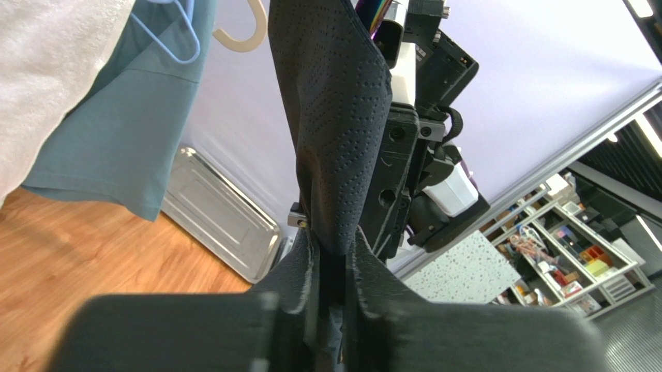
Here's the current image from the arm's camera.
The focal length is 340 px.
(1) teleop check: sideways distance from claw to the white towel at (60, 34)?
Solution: Left 267 mm
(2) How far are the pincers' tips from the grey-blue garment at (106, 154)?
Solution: 384 mm
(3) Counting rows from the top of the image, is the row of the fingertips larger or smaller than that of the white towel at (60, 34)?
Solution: Larger
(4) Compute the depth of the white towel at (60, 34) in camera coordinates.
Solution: 321 mm
